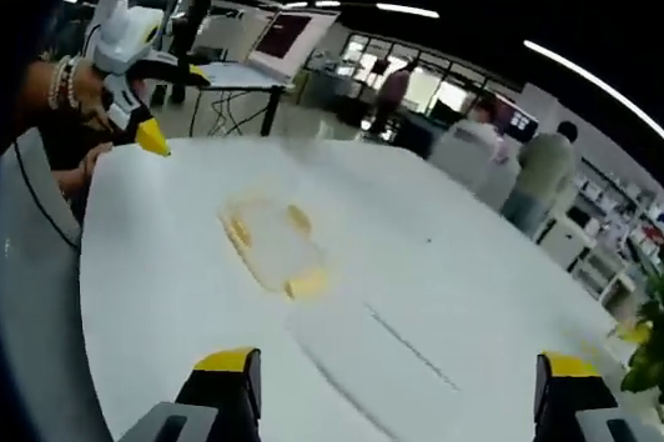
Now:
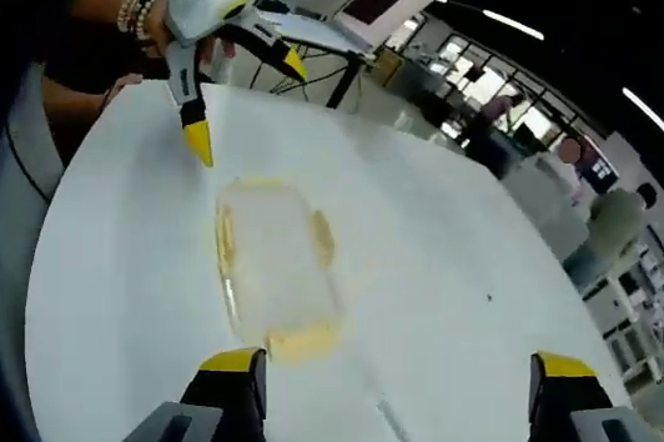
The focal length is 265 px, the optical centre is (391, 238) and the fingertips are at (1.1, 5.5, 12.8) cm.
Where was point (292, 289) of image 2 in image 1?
[292, 254]
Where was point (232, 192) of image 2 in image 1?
[226, 207]
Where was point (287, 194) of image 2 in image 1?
[264, 200]
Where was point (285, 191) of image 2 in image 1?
[262, 199]
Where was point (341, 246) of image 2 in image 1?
[315, 224]
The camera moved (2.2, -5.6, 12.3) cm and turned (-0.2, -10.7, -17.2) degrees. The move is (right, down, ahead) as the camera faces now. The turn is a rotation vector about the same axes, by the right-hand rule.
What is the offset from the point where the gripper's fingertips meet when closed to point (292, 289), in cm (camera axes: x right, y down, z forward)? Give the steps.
Match in image 1: (292, 254)
Lens distortion: too large to triangulate
Estimated depth ≈ 22.9 cm
Right of the camera ≈ -9.1 cm
Down from the camera ≈ 4.6 cm
Offset = (right, down, depth) - fingertips = (-9.1, 4.6, 22.9) - (1.1, 5.5, 12.8) = (-10.2, -0.9, 10.1) cm
Would the fingertips close on that exact spot? no
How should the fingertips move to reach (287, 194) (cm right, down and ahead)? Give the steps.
Match in image 1: (264, 200)
Lens distortion: too large to triangulate
Estimated depth ≈ 30.3 cm
Right of the camera ≈ -12.7 cm
Down from the camera ≈ -5.5 cm
Offset = (right, down, depth) - fingertips = (-12.7, -5.5, 30.3) - (1.1, 5.5, 12.8) = (-13.8, -11.0, 17.5) cm
Would the fingertips close on that exact spot? no
